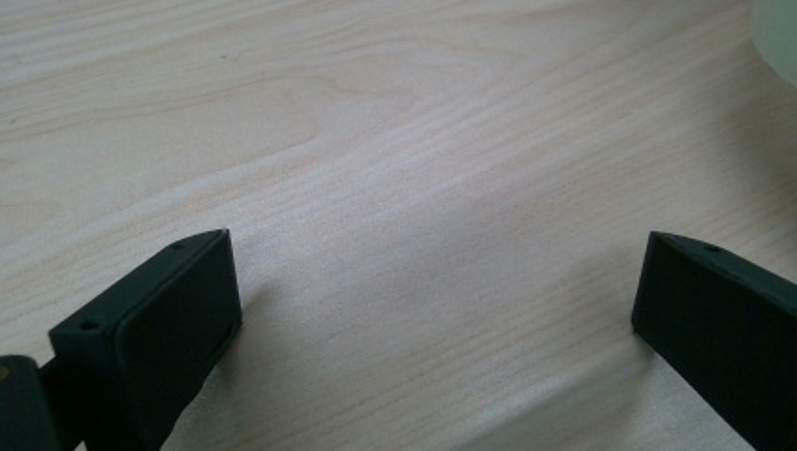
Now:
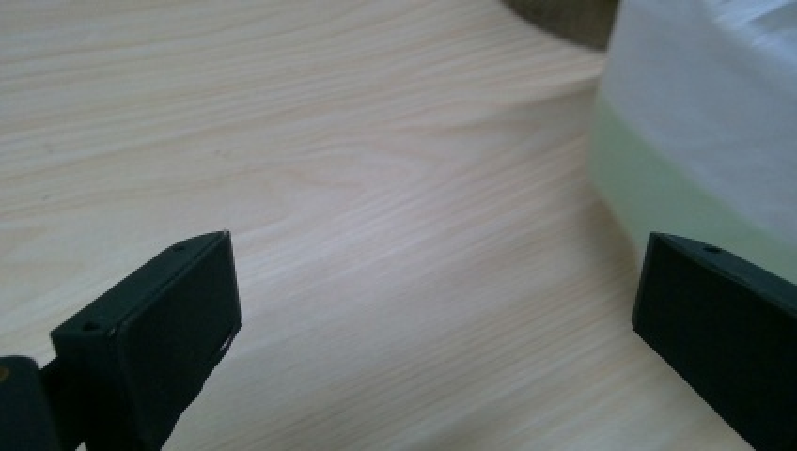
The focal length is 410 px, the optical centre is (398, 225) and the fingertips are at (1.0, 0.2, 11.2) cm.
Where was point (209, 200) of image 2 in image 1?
[216, 118]
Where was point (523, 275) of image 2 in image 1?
[646, 206]
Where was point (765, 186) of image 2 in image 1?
out of view
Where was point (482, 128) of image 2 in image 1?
[573, 12]
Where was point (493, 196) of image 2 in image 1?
[595, 100]
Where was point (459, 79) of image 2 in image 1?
out of view
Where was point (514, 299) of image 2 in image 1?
[635, 239]
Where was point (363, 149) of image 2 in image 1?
[413, 46]
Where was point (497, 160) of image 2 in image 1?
[597, 53]
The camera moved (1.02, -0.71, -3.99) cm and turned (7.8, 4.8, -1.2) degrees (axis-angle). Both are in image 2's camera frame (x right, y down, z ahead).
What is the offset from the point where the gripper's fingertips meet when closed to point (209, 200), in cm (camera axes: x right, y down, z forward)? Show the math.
Match in image 1: (216, 118)
Lens distortion: small
Without the rotation = (216, 118) rotated by (-7.8, -4.8, 1.2) degrees = (181, 169)
Disparity in y = 169 − 200 = -31 px
Pixels from centre = 169 − 225 = -56 px
Depth = (focal length × move down − pixels from centre × move ahead) / disparity = (410 × (-0.71) − (-56) × (-3.99)) / (-31) = (-291.1 − 223.44) / (-31) = -514.54 / (-31) = 16.6 cm
Right of the camera = (x − centre x) × depth / focal length = (209 − 398) × 16.6 / 410 = -7.7 cm
Down from the camera = (y − centre y) × depth / focal length = (200 − 225) × 16.6 / 410 = -1.0 cm
From the fingertips = (right, down, depth) − fingertips = (-7.7, -1.0, 16.6) − (1.0, 0.2, 11.2) = (-8.7, -1.2, 5.4) cm
Would closing now pinch that exact spot? no
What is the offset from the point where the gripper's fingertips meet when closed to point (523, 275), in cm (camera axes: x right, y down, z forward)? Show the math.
Match in image 1: (646, 206)
Lens distortion: small
Without the rotation = (646, 206) rotated by (-7.8, -4.8, 1.2) degrees = (602, 266)
Disparity in x = 602 − 523 = 79 px
Pixels from centre = 602 − 398 = 204 px
Depth = (focal length × move right − pixels from centre × move ahead) / disparity = (410 × 1.02 − 204 × (-3.99)) / 79 = (418.2 − (-813.96)) / 79 = 1232.16 / 79 = 15.6 cm
Right of the camera = (x − centre x) × depth / focal length = (523 − 398) × 15.6 / 410 = 4.8 cm
Down from the camera = (y − centre y) × depth / focal length = (275 − 225) × 15.6 / 410 = 1.9 cm
From the fingertips = (right, down, depth) − fingertips = (4.8, 1.9, 15.6) − (1.0, 0.2, 11.2) = (3.8, 1.7, 4.4) cm
Would closing now pinch that exact spot? no
